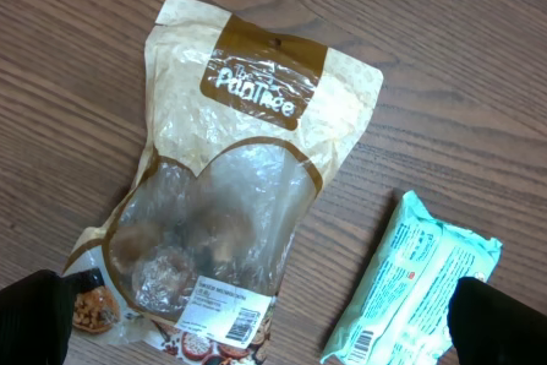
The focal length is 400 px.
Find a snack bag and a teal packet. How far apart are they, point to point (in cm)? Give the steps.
Snack bag: pixel (262, 98), depth ≈ 25.3 cm
Teal packet: pixel (390, 338), depth ≈ 26.3 cm
Gap in the image plane ≈ 17.9 cm
Depth gap = 26.3 - 25.3 = 1.0 cm
Distance = √(gap in the image plane² + depth gap²) = √(17.9² + 1.0²) = 17.9 cm
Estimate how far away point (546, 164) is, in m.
0.290
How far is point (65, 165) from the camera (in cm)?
26.3
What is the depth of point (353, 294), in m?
0.280
